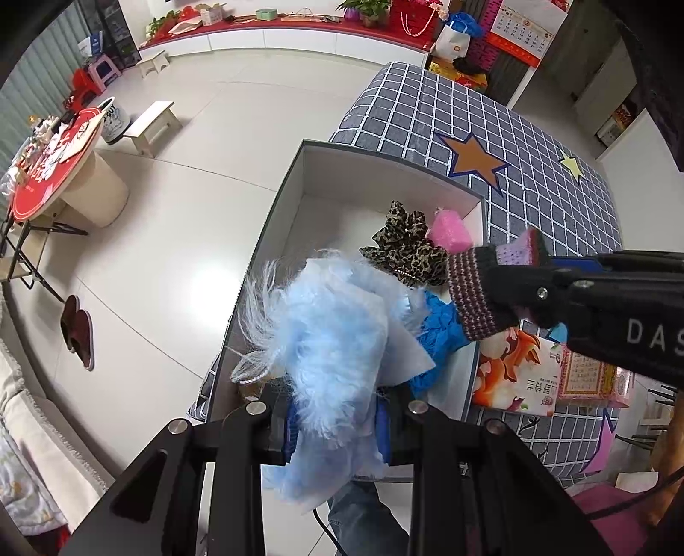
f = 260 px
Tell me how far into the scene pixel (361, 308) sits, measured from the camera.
about 8.0 centimeters
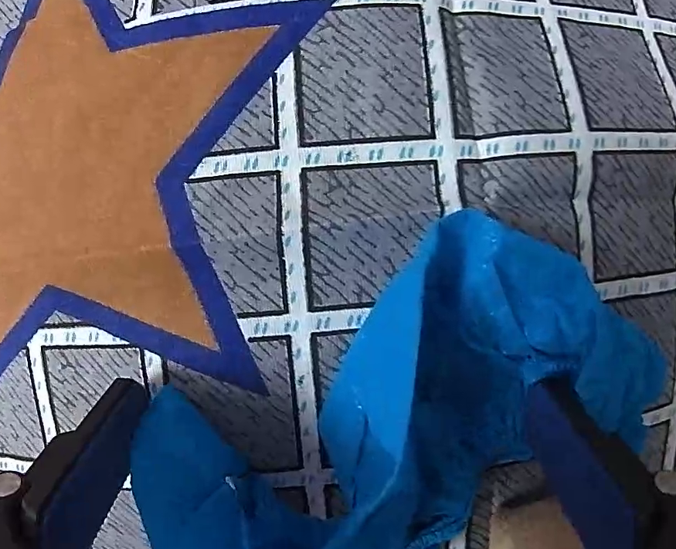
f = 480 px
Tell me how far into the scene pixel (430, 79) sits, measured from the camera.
about 13.2 centimeters
